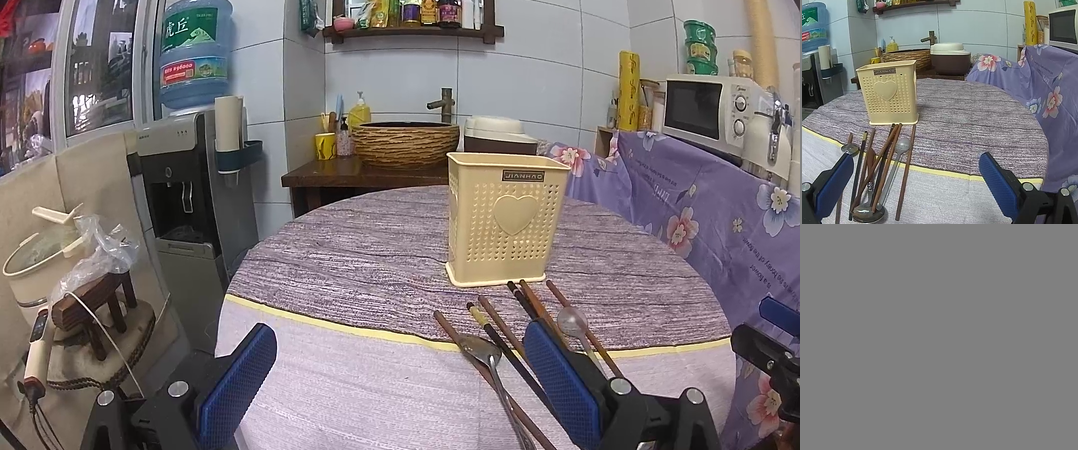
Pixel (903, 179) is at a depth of 23 cm.
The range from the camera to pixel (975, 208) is 18 cm.
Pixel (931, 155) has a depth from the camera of 29 cm.
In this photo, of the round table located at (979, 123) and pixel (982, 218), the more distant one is the round table located at (979, 123).
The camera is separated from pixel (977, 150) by 30 cm.
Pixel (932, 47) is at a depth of 85 cm.
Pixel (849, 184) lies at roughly 21 cm from the camera.
